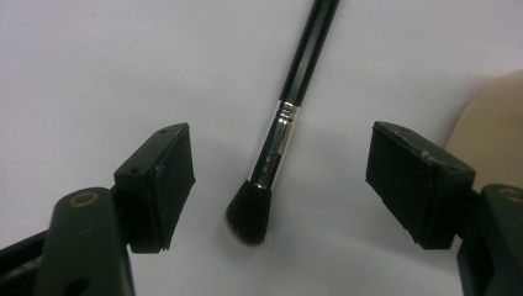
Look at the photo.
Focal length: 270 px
width of the silver ferrule	1.1 cm
the silver ferrule size along longest axis	4.7 cm
depth at the silver ferrule	14.2 cm
